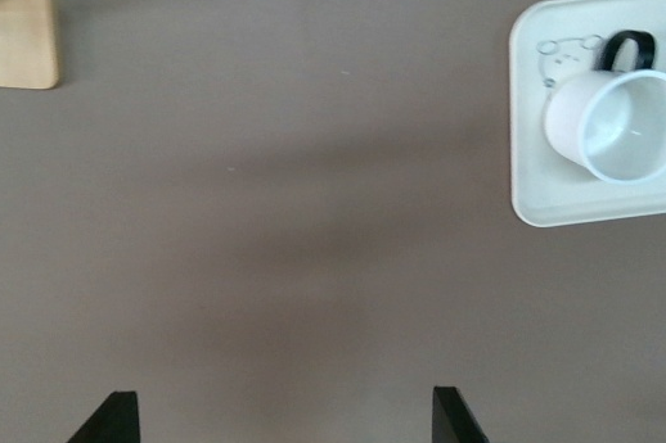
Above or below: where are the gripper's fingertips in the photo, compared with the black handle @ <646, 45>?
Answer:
Below.
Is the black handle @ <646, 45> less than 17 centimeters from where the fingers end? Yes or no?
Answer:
No.
